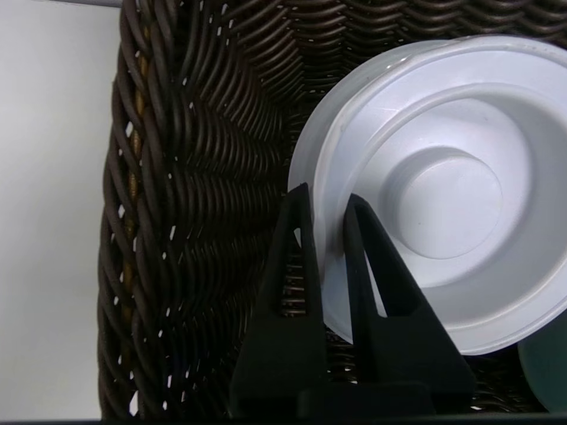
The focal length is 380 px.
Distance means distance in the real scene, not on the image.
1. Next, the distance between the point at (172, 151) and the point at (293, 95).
9.1 centimeters
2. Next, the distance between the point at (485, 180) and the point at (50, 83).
23.7 centimeters
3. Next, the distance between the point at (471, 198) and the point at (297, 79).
9.4 centimeters
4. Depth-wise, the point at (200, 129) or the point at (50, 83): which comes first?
the point at (200, 129)
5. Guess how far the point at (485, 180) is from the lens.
15.7 centimeters
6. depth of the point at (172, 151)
11.1 centimeters
